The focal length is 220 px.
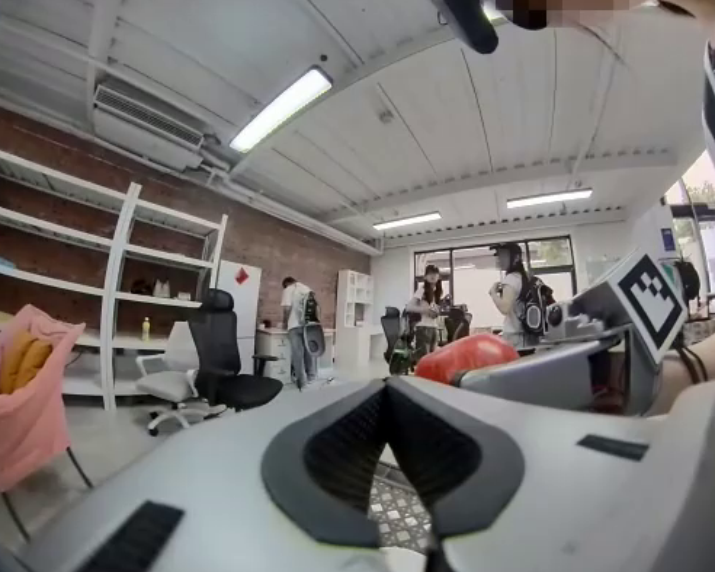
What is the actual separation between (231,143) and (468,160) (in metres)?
2.235

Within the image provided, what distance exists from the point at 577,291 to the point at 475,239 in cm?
203.6

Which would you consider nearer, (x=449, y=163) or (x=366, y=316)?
(x=449, y=163)

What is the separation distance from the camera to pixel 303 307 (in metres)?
2.438

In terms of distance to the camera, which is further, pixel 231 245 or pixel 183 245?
pixel 231 245

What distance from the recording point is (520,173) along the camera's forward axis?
1832mm

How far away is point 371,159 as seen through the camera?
2.098 metres

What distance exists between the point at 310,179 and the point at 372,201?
930 millimetres

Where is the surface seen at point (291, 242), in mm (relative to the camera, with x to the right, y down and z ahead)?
(-997, -649, 3197)

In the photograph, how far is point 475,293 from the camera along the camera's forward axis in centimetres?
368.7

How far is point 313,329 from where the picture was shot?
2.439m

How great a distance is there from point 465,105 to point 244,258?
281.0 centimetres

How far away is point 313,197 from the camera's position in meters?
2.981

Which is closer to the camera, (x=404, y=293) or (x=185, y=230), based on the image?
(x=185, y=230)

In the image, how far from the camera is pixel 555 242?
2909 mm

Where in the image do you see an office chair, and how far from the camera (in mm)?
(221, 357), 1402 mm

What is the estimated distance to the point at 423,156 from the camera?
1954 mm

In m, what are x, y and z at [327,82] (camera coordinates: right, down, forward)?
(-0.192, -1.158, 0.964)
